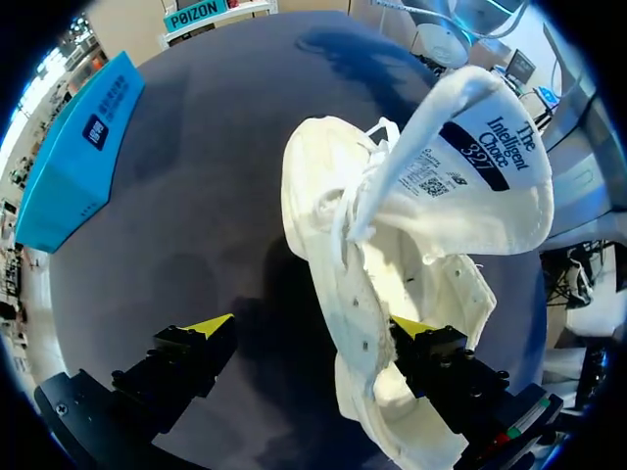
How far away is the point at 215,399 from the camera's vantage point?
147 mm

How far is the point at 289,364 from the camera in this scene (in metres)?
0.161

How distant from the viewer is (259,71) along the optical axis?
254 mm

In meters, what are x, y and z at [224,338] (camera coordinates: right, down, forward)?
(-0.043, 0.048, 0.087)

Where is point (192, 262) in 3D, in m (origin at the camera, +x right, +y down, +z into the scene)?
(-0.118, 0.023, 0.180)

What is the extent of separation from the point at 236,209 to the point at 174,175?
10.4cm

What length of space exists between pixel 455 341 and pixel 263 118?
0.277m

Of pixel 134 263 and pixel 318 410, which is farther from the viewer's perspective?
pixel 134 263

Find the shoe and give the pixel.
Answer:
(392,254)

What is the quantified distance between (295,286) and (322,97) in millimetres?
244

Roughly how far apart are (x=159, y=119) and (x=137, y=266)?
24.3 centimetres

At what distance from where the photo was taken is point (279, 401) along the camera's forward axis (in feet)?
0.493

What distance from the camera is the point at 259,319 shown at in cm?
17.0

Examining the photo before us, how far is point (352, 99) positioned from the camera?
23.6cm

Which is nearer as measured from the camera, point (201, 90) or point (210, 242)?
point (210, 242)

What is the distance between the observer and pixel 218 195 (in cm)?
19.8

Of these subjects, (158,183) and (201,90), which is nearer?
(158,183)

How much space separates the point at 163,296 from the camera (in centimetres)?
17.0
